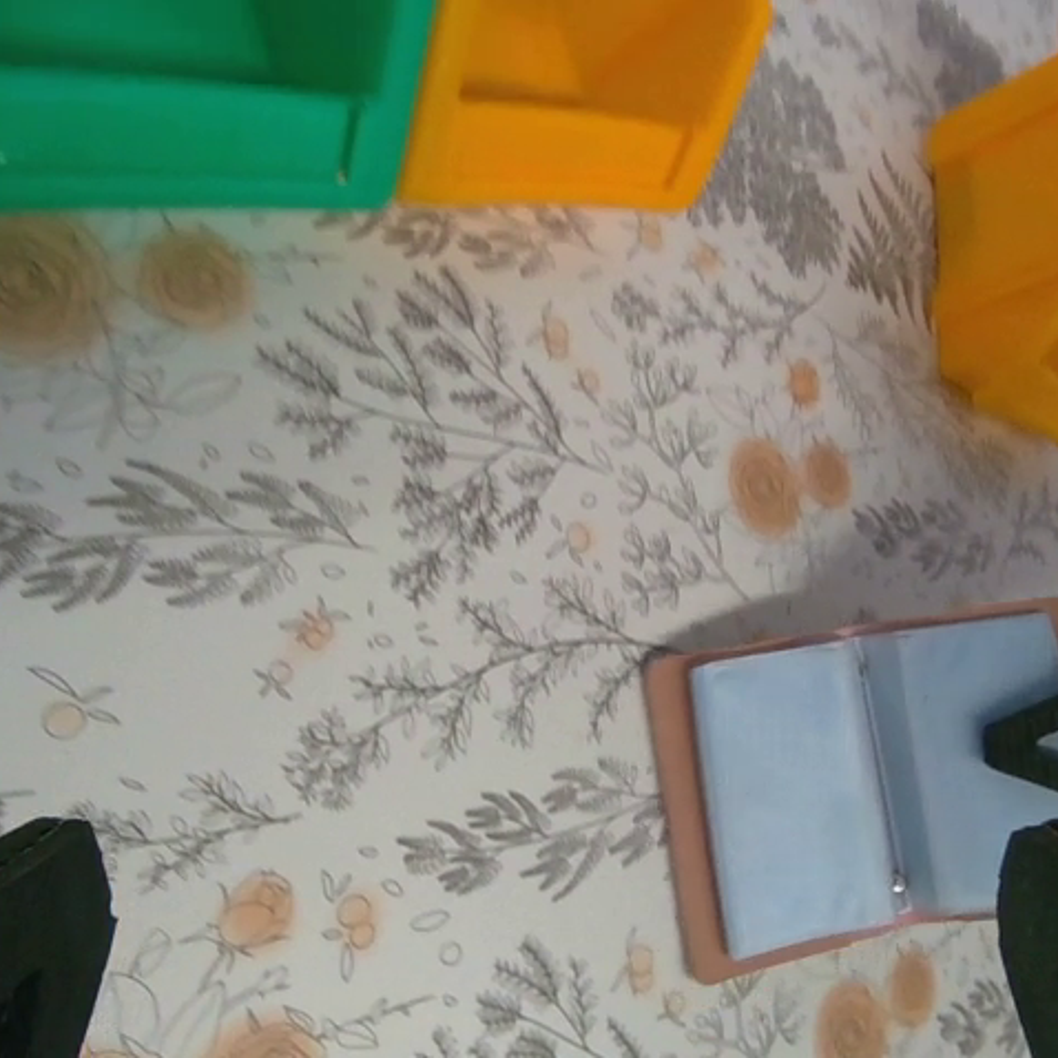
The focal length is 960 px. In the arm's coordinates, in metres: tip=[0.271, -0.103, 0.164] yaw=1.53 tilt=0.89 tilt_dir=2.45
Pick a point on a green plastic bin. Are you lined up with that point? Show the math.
Green plastic bin: pixel (34, 100)
Going straight down, the gripper lands at: (147, 806)
Gap right in the image ≈ -0.045 m
Gap up in the image ≈ 0.140 m
Image right, in the arm's axes = (cos(yaw), sin(yaw)) = (cos(1.53), sin(1.53)) = (0.041, 0.999)
Image up, in the arm's axes = (-sin(yaw), cos(yaw)) = (-0.999, 0.041)
Move = gap right · image right + gap up · image up = -0.045 · (0.041, 0.999) + 0.140 · (-0.999, 0.041) = (-0.142, -0.039) m
New position = tip + move = (0.271, -0.103) + (-0.142, -0.039) = (0.129, -0.142) m
Length of the move = √((-0.142)² + (-0.039)²) = 0.147 m
Lined up (within 0.02 m)? 0.147 ≥ 0.02, so no
